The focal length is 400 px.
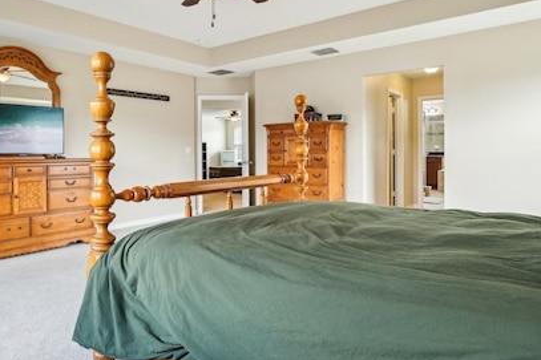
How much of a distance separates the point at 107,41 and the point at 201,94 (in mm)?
2291

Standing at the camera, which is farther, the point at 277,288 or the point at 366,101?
the point at 366,101

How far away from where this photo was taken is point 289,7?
14.1 feet

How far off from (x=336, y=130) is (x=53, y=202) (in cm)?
360

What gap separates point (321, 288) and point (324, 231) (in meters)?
0.58

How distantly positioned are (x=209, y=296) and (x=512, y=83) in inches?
172

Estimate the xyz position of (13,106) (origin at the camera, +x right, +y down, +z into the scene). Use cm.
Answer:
(-290, -82, 412)

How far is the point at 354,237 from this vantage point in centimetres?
171

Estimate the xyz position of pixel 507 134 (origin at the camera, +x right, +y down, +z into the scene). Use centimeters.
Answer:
(247, -49, 452)

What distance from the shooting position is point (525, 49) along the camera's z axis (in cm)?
437

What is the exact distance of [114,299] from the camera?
66.0 inches

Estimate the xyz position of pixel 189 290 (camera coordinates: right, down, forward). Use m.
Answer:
(-0.29, 0.39, 1.41)

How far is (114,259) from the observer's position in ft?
5.56

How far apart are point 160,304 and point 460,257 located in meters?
1.07

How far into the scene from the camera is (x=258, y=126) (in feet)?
20.7

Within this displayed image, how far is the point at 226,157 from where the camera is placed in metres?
12.7

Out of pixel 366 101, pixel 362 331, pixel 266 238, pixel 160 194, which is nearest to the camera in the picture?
pixel 362 331

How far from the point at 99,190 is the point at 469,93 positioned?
14.1 feet

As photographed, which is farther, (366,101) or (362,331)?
(366,101)

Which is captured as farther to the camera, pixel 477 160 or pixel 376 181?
pixel 376 181

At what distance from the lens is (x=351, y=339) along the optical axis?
1094 mm

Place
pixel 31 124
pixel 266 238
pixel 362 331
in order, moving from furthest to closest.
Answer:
pixel 31 124, pixel 266 238, pixel 362 331

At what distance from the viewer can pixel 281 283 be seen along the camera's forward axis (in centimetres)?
124
